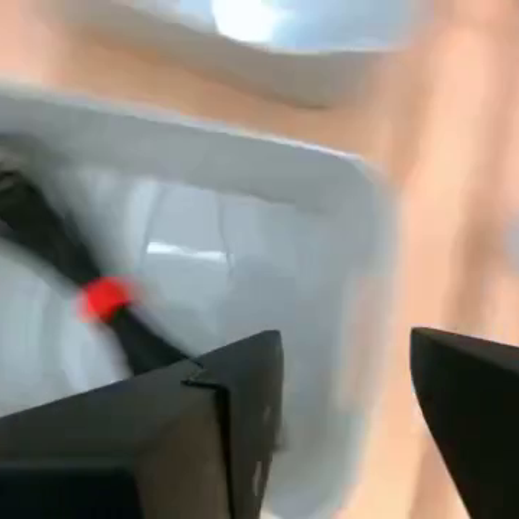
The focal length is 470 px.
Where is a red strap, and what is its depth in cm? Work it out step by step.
Location: (104, 293)
Edges: (82, 299), (130, 299)
Span in pixels = 130 - 82 = 48 px
Real span ~ 2.0 cm
Distance = focal length * real span / span in pixels = 470 * 2.0 / 48 = 19.6 cm
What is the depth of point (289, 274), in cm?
24.3
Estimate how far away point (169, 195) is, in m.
0.235
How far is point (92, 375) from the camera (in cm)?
22.9
